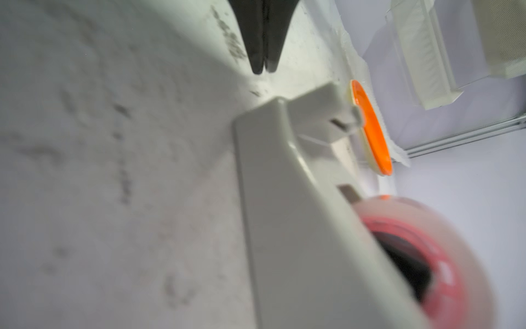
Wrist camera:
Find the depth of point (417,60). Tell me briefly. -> The camera sees point (417,60) at a depth of 58 centimetres.
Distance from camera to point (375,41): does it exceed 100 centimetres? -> No
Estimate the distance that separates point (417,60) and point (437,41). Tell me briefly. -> The 3D distance between point (417,60) and point (437,41) comes to 6 centimetres.
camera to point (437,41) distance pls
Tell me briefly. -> The camera is separated from point (437,41) by 55 centimetres.
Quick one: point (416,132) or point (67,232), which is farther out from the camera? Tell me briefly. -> Of point (67,232) and point (416,132), the camera is farther from point (416,132).
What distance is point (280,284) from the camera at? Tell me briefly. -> Point (280,284) has a depth from the camera of 6 centimetres.
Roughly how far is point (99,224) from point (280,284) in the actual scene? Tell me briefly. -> A straight line from point (99,224) to point (280,284) would be 5 centimetres long.
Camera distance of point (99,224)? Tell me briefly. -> From where the picture was taken, point (99,224) is about 4 centimetres away.
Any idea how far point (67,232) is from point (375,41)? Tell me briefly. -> distance from point (67,232) to point (375,41) is roughly 91 centimetres
